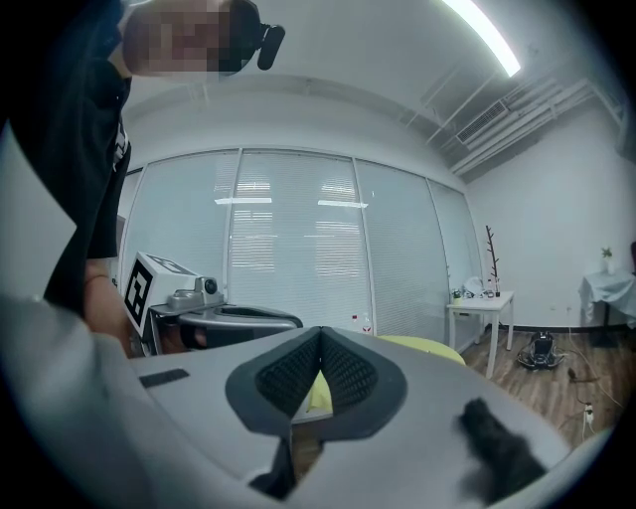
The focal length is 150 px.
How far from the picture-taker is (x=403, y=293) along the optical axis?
1.266 m

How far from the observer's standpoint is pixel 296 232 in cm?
115.2

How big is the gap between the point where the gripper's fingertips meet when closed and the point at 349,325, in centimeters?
116.8

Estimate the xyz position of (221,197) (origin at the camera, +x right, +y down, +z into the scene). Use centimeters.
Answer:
(-80.1, -46.1, 105.0)

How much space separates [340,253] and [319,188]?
0.601 metres

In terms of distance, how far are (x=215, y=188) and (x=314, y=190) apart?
0.856m

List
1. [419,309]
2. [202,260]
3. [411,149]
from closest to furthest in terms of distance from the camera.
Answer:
[202,260]
[419,309]
[411,149]

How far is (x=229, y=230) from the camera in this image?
1.026 metres

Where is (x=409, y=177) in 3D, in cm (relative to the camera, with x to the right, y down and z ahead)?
(111.5, -94.2, 156.1)

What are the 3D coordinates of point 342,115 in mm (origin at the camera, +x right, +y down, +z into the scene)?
(299, -1798, 1525)

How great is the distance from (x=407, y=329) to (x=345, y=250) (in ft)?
3.238

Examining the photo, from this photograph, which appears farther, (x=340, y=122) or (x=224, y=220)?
(x=340, y=122)

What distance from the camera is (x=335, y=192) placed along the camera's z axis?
1287mm

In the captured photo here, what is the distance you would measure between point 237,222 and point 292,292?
691 millimetres

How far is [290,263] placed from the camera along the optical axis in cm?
110.4

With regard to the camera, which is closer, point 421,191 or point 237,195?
point 237,195

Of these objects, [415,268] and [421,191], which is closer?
[415,268]

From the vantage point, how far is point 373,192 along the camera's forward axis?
4.532 ft

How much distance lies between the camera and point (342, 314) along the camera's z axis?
112.4cm

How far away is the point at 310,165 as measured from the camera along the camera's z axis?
1.283 m

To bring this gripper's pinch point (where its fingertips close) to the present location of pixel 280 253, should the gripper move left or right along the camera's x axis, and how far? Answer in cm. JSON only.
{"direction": "left", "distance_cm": 28.3}

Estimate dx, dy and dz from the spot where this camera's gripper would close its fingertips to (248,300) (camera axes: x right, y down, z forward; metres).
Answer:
(-0.500, 0.285, 0.887)

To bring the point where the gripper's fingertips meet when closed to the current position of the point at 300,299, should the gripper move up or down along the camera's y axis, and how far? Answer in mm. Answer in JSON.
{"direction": "down", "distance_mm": 288}

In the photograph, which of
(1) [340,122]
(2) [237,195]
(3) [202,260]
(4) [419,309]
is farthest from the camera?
(1) [340,122]

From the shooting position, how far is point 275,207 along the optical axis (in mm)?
1148

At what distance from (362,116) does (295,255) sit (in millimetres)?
2132

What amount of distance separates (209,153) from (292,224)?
1121 mm
